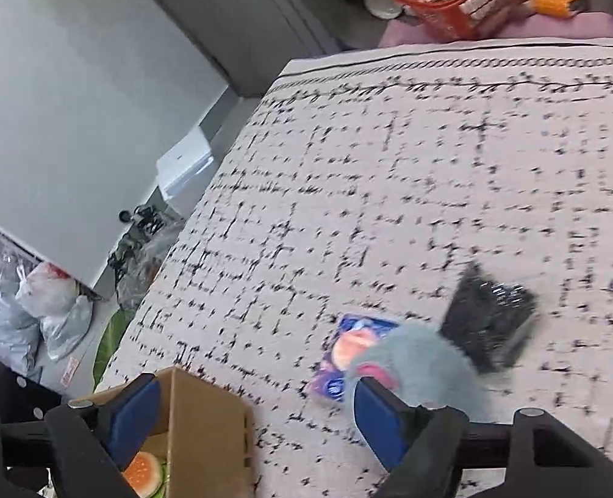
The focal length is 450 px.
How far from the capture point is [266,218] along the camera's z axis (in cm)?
48.7

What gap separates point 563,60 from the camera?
37.6 cm

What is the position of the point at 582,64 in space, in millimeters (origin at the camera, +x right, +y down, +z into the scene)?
(275, -182, 362)

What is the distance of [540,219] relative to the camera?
0.321m

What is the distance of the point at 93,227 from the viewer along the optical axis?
52.89 inches

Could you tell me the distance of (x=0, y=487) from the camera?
50mm

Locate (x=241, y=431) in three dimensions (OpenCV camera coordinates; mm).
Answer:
(-49, 142, 334)

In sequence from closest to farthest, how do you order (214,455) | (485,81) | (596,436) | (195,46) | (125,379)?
(596,436)
(214,455)
(485,81)
(125,379)
(195,46)

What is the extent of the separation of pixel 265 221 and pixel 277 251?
4.5 centimetres

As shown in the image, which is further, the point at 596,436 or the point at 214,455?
the point at 214,455

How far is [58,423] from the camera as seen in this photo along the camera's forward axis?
77mm

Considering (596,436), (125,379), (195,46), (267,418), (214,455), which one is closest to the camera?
(596,436)

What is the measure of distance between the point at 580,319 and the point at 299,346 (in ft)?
0.749

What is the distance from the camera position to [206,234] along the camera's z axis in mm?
524

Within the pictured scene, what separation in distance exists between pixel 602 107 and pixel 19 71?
1370 millimetres

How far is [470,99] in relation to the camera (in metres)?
0.420

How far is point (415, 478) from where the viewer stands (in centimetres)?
6.7

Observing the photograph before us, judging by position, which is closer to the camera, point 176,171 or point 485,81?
point 485,81

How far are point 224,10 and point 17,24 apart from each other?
64.1 centimetres

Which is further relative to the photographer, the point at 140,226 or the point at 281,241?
the point at 140,226

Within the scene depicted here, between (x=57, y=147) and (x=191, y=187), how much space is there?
1.440 ft

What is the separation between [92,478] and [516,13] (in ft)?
1.983

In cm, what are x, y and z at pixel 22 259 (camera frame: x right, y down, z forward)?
(-97.1, 2.6, 135.0)
